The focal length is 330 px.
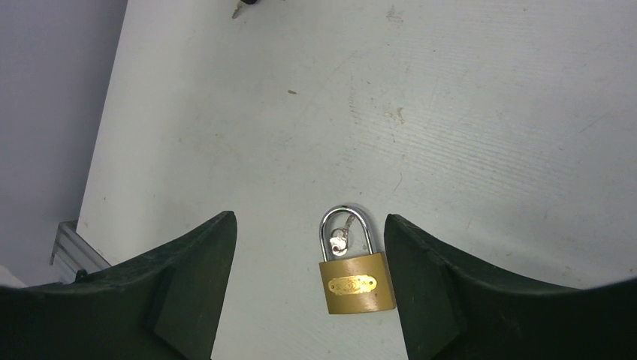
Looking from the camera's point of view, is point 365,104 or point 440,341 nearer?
point 440,341

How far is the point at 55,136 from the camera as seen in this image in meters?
0.564

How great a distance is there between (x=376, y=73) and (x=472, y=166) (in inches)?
4.94

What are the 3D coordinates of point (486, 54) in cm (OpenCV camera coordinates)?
(14.0, -10.3, 26.6)

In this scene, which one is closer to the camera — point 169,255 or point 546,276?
point 169,255

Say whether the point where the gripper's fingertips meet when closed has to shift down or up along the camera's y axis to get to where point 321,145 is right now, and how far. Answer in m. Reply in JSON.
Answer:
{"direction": "up", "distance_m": 0.053}

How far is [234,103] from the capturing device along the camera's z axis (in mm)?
409

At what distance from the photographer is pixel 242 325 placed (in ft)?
1.268

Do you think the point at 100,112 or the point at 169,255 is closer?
the point at 169,255

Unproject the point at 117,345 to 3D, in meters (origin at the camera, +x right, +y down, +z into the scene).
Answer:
(-0.038, 0.031, 0.061)

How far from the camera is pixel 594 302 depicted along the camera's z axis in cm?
4.2

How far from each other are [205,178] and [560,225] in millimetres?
380

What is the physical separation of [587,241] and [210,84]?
426 mm

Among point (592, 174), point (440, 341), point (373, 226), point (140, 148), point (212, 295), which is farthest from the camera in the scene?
point (140, 148)

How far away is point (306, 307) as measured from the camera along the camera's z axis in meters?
0.343

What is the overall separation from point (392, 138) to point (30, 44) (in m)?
0.574

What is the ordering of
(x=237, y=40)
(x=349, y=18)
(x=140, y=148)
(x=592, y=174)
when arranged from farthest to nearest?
(x=140, y=148)
(x=237, y=40)
(x=349, y=18)
(x=592, y=174)

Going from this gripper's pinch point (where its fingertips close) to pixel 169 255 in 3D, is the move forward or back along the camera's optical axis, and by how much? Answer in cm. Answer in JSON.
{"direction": "back", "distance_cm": 5.7}

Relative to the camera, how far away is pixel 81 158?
1.999 feet

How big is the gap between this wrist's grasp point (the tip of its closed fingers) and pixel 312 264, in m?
0.205

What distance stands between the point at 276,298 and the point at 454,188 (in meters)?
0.222

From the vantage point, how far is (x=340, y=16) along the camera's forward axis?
337 mm

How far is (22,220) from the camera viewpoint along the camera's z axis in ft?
1.865

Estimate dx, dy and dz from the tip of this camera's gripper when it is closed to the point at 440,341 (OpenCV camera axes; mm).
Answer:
(35, 24, -66)

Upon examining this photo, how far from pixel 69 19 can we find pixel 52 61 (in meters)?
0.073

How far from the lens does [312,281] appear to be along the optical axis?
341 mm

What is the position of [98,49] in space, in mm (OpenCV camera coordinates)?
(-386, -231, 573)
